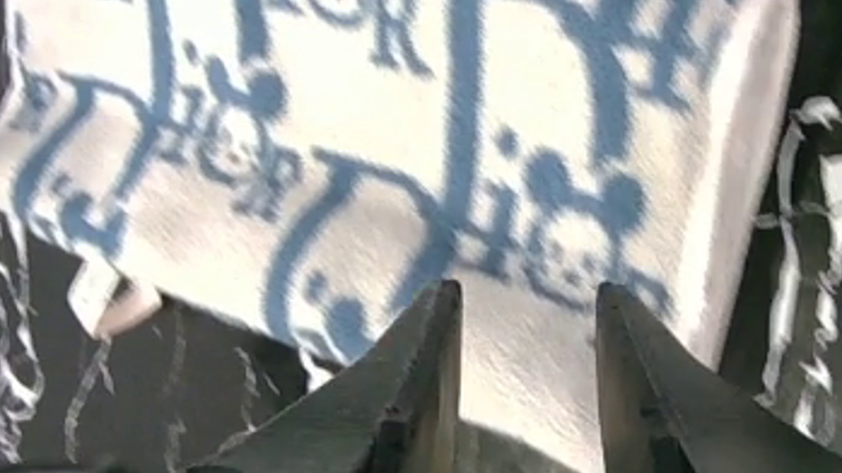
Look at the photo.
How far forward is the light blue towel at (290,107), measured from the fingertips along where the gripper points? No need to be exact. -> Around 4 inches to go.
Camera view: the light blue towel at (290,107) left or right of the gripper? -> Left, judging by the image.
